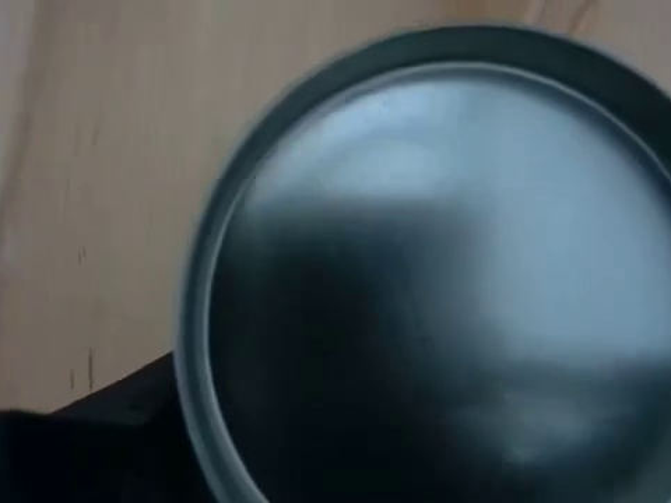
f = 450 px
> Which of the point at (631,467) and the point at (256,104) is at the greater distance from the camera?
The point at (256,104)
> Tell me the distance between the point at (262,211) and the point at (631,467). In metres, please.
0.07m
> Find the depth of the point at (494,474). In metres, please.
0.06m
